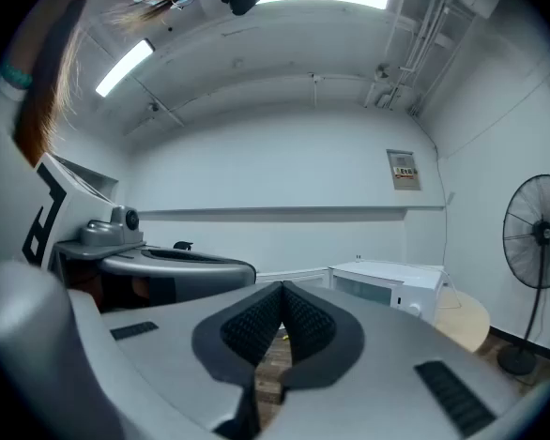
Operator: camera to the microwave seen at [389, 284] distance pls
Robot: 36 cm.
Operator: How far does the camera sit from pixel [289, 213]?
Robot: 162 cm.
Operator: What's the depth to pixel [319, 140]?
Robot: 154 cm.
Operator: What's the camera's distance to pixel [326, 137]?
Robot: 152 cm.
Operator: Depth estimate for pixel [316, 129], please.
Robot: 156 cm.
